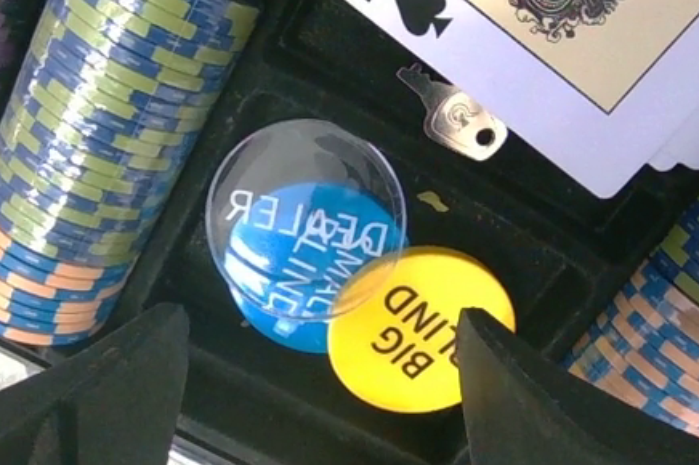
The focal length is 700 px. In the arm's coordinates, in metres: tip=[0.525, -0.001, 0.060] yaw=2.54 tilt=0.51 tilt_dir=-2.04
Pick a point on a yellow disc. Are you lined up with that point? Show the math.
Yellow disc: at (390, 339)
Spot straight below the gripper: (331, 263)
Offset right in the picture ≈ 0.015 m
Offset up in the picture ≈ -0.021 m
Picture right, in the arm's axes = (cos(yaw), sin(yaw)) = (cos(2.54), sin(2.54)) = (-0.824, 0.566)
Picture up, in the arm's axes = (-sin(yaw), cos(yaw)) = (-0.566, -0.824)
Move = offset right · picture right + offset up · picture up = 0.015 · (-0.824, 0.566) + (-0.021) · (-0.566, -0.824) = (0.000, 0.026) m
Target = tip + move = (0.525, -0.001) + (0.000, 0.026) = (0.525, 0.025) m
Length of the move = √(0.000² + 0.026²) = 0.026 m
Lined up (within 0.02 m)? 0.026 ≥ 0.02, so no
